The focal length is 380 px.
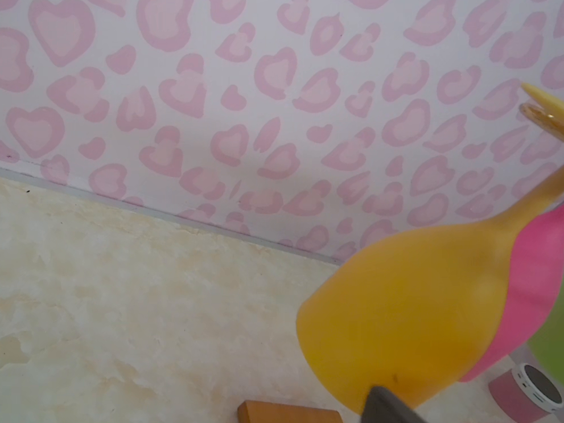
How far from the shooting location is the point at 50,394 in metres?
0.296

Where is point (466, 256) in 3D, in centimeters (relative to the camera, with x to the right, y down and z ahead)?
(8.5, 2.0, 22.4)

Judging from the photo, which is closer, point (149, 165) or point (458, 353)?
point (458, 353)

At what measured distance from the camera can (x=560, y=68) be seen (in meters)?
0.666

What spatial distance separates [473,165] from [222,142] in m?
0.429

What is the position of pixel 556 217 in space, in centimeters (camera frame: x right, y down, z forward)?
(16.1, 0.2, 29.7)

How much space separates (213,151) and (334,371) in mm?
372

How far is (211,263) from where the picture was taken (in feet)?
1.760

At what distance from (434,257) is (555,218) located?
0.367ft

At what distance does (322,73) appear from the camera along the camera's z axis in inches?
21.07

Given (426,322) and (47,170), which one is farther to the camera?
(47,170)

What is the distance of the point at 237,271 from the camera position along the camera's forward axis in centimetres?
55.9

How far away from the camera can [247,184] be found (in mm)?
606

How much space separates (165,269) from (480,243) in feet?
1.161

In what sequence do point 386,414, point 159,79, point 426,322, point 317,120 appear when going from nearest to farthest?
point 386,414, point 426,322, point 159,79, point 317,120

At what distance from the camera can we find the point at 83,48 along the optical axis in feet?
1.301

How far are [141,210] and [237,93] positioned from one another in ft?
0.683

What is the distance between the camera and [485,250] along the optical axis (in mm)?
223

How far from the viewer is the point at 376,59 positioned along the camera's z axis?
0.553m

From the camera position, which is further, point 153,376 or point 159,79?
point 159,79

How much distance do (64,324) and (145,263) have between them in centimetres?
13.2

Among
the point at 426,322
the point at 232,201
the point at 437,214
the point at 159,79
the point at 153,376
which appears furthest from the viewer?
the point at 437,214

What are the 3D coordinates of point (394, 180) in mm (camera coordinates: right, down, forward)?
(170, -50, 704)
